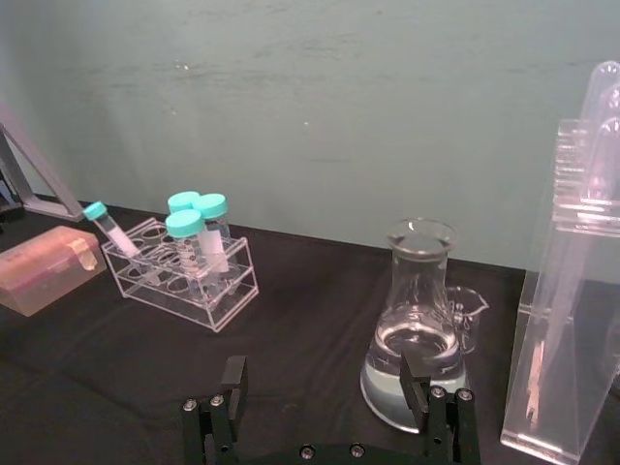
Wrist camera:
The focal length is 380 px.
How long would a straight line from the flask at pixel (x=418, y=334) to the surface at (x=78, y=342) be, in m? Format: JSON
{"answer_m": 0.360}
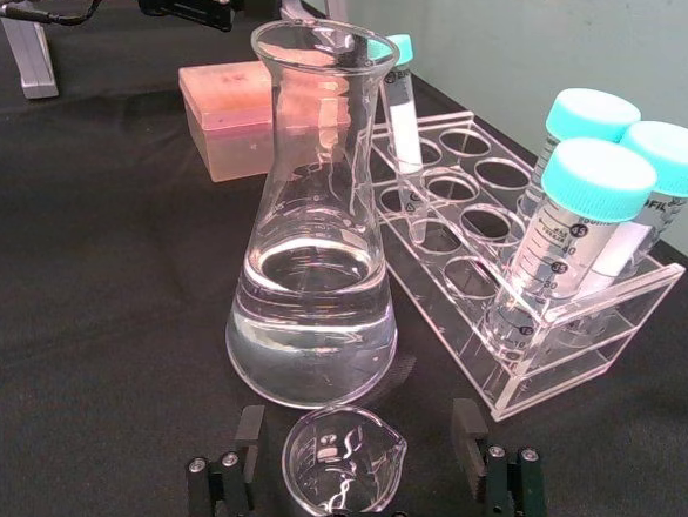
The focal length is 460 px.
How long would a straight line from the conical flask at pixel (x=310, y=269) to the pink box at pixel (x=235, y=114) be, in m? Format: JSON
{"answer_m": 0.181}
